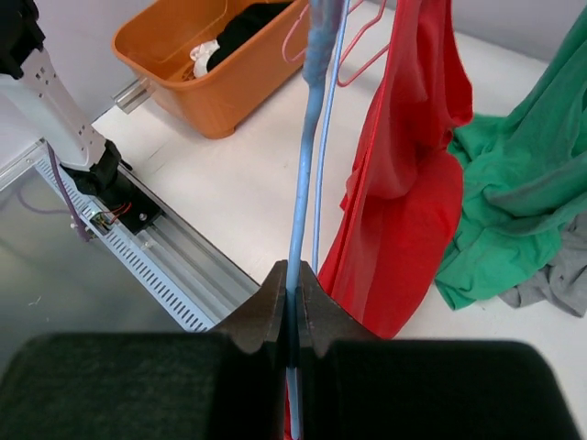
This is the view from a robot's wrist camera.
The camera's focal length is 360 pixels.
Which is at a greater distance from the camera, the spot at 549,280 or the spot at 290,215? The spot at 290,215.
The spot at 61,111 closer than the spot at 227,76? Yes.
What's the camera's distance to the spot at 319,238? About 607mm.
